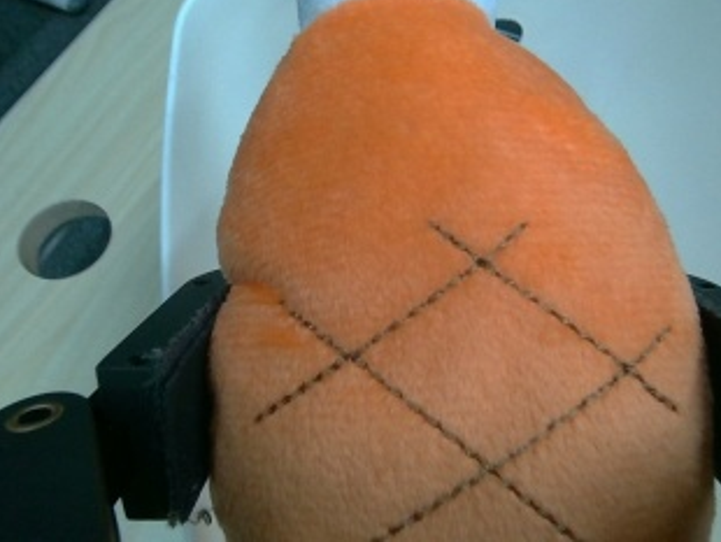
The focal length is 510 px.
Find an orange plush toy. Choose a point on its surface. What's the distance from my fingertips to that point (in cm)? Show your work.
Where the fingertips would meet: at (443, 296), depth: about 11.4 cm
Orange plush toy: at (459, 382), depth: about 6.2 cm
Ahead = object depth - fingertip depth = 6.2 - 11.4 = -5.2 cm
Right of the fingertips: about -0.2 cm
Down from the fingertips: about 0.7 cm
Total distance = sqrt(ahead^2 + right^2 + down^2) = sqrt((-5.2)^2 + (-0.2)^2 + 0.7^2) = 5.3 cm
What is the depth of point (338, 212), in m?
0.067
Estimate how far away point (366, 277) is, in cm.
6.5
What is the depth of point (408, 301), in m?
0.064
